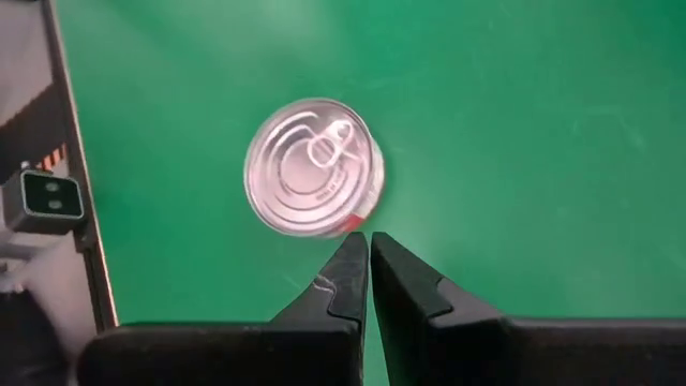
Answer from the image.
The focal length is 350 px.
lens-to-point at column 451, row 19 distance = 0.23 meters
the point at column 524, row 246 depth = 0.19 meters
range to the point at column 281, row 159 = 0.22 meters
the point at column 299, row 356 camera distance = 0.03 meters
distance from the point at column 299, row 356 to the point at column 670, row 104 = 0.23 meters
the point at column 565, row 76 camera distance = 0.20 meters
